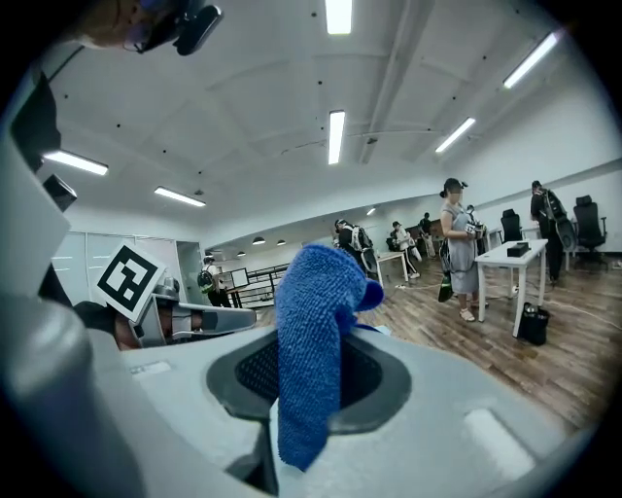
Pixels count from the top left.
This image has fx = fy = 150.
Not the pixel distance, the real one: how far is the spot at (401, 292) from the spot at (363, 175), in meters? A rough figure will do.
3.03 m
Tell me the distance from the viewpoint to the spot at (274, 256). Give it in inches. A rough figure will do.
225 in
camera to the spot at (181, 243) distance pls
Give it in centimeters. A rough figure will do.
322 cm
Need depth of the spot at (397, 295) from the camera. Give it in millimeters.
2582 mm
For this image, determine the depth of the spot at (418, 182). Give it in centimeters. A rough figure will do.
344 cm
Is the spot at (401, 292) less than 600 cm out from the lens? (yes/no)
yes
